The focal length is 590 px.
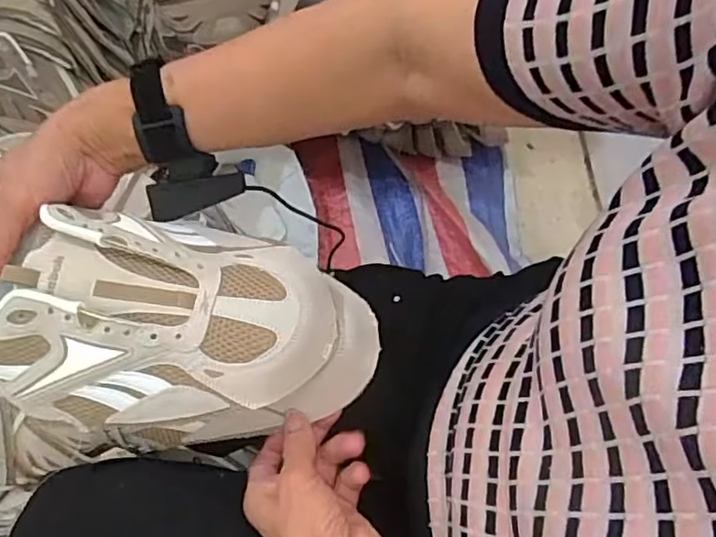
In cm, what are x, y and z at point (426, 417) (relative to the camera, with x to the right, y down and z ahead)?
(4.6, 10.5, 41.1)

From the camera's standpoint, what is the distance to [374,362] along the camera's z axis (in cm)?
39.5

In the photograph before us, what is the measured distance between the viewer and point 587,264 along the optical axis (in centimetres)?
27.5

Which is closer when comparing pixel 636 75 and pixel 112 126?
pixel 636 75

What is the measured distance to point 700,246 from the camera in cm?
22.9

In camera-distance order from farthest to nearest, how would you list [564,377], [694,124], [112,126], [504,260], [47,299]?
[504,260] > [112,126] > [47,299] > [564,377] > [694,124]

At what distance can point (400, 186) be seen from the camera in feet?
3.153

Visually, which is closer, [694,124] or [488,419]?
[694,124]

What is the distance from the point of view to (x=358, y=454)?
0.367 m

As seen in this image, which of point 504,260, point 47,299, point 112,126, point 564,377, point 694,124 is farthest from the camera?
point 504,260

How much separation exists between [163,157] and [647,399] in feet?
1.051

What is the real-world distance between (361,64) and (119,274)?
0.192 m

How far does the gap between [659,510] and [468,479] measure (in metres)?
0.134

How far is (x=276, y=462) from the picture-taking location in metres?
0.402

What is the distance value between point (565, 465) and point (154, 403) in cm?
23.8

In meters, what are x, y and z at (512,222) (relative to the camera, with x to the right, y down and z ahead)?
(0.230, -0.065, 0.955)

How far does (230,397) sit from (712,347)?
24.9 centimetres

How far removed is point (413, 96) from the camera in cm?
36.9

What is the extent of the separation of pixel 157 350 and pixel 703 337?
10.73 inches

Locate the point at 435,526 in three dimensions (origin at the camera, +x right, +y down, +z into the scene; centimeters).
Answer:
(4.7, 16.3, 36.5)

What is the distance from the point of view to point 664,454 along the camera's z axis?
0.717 ft

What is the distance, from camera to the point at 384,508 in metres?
0.383

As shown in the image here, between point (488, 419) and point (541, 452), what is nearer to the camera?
point (541, 452)
